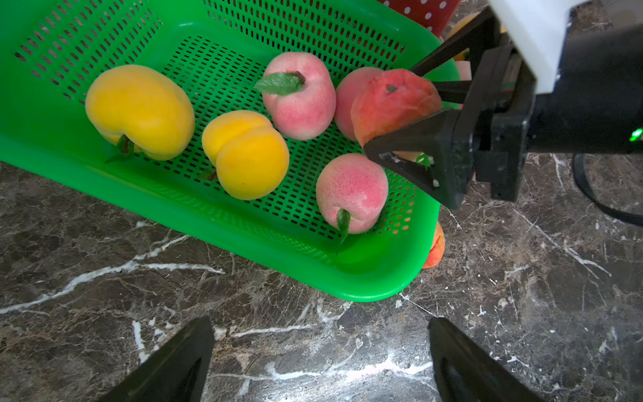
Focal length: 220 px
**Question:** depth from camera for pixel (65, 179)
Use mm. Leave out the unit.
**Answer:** 149

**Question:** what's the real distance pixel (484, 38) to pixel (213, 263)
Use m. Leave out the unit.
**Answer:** 0.301

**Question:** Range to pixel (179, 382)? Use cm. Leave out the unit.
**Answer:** 7.5

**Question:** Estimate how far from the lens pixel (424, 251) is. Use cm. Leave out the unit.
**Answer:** 18.3

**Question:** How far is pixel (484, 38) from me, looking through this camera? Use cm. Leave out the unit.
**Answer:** 16.0

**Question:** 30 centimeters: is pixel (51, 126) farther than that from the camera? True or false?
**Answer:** false

